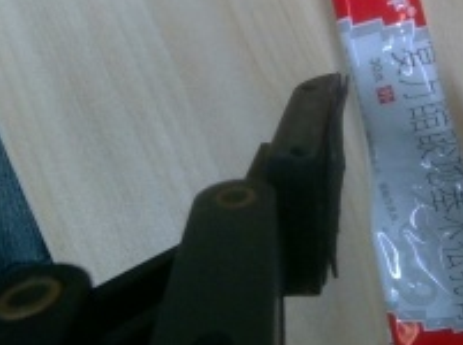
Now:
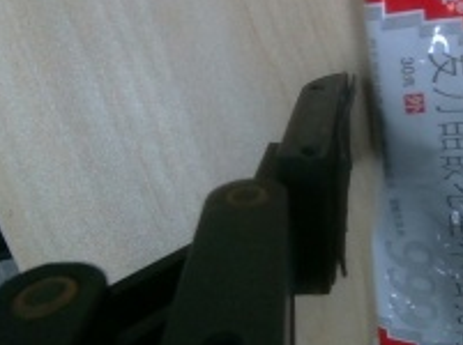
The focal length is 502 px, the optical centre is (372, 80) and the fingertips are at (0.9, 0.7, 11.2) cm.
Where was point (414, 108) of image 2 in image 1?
[386, 99]
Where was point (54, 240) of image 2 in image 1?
[98, 266]
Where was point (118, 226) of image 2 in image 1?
[152, 248]
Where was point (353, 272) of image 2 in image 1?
[348, 271]
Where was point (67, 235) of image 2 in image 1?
[110, 260]
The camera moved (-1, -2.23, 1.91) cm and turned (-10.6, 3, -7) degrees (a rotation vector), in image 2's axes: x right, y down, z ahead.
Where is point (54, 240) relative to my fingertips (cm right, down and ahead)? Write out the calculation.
Match in image 1: (98, 266)
Lens distortion: small
Without the rotation = (98, 266) rotated by (10.6, -3, 7) degrees = (61, 135)
Parallax in y = 135 - 240 = -105 px
Pixels from centre = 135 - 80 = 55 px
Depth = (focal length × move down - pixels from centre × move ahead) / parallax = (502 × (-2.23) - 55 × 1.91) / (-105) = (-1119.46 - 105.05) / (-105) = -1224.51 / (-105) = 11.7 cm
Right of the camera = (x - centre x) × depth / focal length = (54 - 372) × 11.7 / 502 = -7.4 cm
Down from the camera = (y - centre y) × depth / focal length = (240 - 80) × 11.7 / 502 = 3.7 cm
Offset = (right, down, depth) - fingertips = (-7.4, 3.7, 11.7) - (0.9, 0.7, 11.2) = (-8.3, 3.0, 0.5) cm
Between the fingers? no
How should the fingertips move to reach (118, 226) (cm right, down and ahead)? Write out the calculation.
Match in image 1: (152, 248)
Lens distortion: small
Without the rotation = (152, 248) rotated by (10.6, -3, 7) degrees = (116, 124)
Parallax in y = 124 - 226 = -102 px
Pixels from centre = 124 - 80 = 44 px
Depth = (focal length × move down - pixels from centre × move ahead) / parallax = (502 × (-2.23) - 44 × 1.91) / (-102) = (-1119.46 - 84.04) / (-102) = -1203.5 / (-102) = 11.8 cm
Right of the camera = (x - centre x) × depth / focal length = (118 - 372) × 11.8 / 502 = -6.0 cm
Down from the camera = (y - centre y) × depth / focal length = (226 - 80) × 11.8 / 502 = 3.4 cm
Offset = (right, down, depth) - fingertips = (-6.0, 3.4, 11.8) - (0.9, 0.7, 11.2) = (-6.9, 2.7, 0.6) cm
Between the fingers? no
